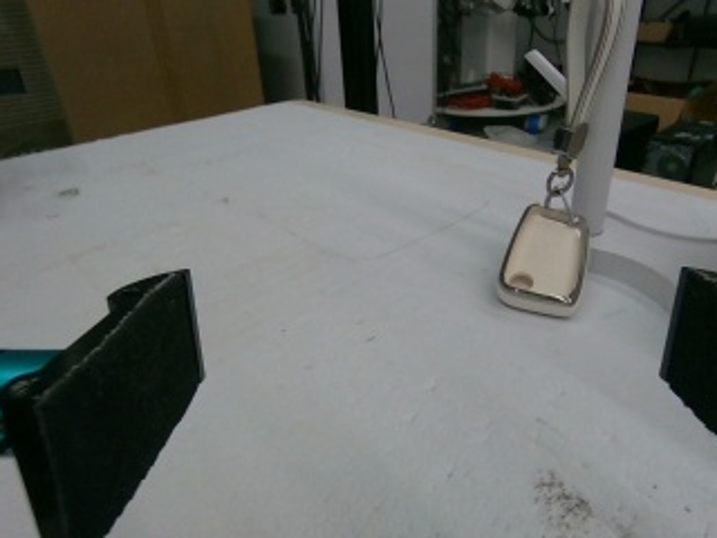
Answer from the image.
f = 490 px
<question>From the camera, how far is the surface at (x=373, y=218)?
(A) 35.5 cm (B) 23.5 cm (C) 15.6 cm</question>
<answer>A</answer>
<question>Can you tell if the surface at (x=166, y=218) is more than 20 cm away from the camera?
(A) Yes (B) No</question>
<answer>A</answer>
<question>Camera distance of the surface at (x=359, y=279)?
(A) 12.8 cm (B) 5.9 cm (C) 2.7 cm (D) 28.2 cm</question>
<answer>D</answer>
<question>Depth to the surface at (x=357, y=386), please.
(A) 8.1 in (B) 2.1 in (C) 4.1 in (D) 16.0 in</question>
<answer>A</answer>
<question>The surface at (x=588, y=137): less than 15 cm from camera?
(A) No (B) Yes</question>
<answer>A</answer>
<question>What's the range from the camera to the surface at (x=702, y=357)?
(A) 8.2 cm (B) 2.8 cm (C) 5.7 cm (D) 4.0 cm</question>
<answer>A</answer>
